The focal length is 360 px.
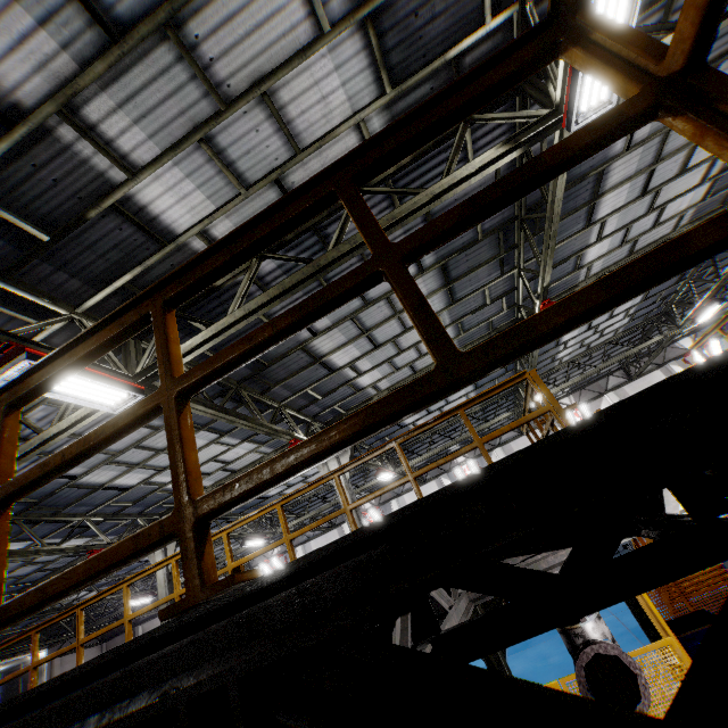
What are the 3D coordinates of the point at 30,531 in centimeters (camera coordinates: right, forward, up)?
(-942, 1027, -474)

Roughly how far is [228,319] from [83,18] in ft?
11.3

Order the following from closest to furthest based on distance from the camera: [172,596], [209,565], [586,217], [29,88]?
[209,565] < [29,88] < [172,596] < [586,217]

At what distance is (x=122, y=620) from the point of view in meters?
5.64

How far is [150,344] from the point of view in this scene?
20.2 ft

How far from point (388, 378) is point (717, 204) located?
437 inches

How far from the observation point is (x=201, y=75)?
396 centimetres

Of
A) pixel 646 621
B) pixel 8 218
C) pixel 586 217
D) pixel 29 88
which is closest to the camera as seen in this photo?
pixel 29 88

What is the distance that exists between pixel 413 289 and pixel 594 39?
1.11 m

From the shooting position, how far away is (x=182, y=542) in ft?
3.84

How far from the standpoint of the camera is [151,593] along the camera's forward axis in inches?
795

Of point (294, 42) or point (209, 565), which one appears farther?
point (294, 42)

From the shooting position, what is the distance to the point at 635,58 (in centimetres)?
118

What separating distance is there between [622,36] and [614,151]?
8.18m

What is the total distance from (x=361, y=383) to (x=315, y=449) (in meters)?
10.6

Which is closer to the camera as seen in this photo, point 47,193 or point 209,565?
point 209,565

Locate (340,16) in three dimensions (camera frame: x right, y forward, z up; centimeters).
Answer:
(-26, 404, 386)

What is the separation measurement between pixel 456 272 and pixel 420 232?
792 centimetres

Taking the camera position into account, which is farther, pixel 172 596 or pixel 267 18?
pixel 172 596

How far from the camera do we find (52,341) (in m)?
6.07

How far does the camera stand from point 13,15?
3.20m

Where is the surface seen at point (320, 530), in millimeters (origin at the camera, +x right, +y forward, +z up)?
(-3006, 24984, -11438)

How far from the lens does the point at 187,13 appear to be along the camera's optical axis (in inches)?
141
